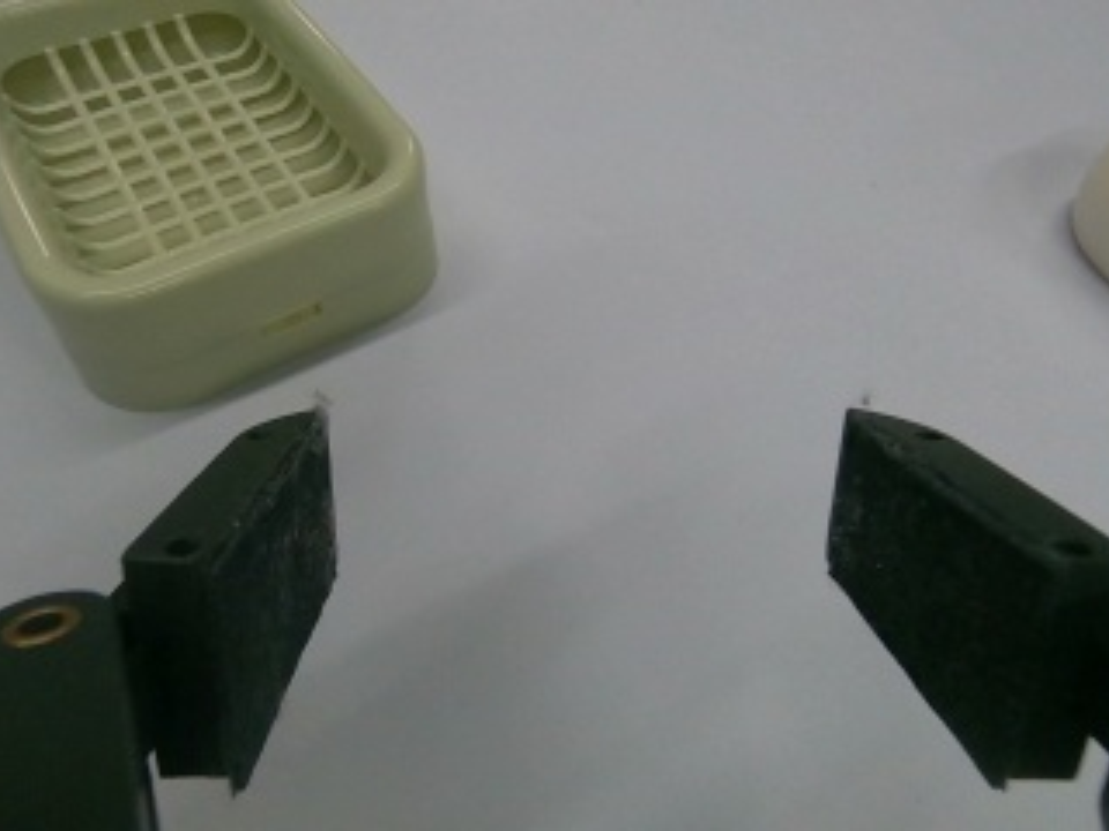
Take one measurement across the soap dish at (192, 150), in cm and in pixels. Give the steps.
Actual span ≈ 8.2 cm
Opposite edges: (9, 238), (363, 79)
Span in the image = √((363 − 9)² + (238 − 79)²) = 388 px
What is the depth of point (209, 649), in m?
0.066
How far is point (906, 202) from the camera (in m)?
0.209
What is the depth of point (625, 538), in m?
0.147
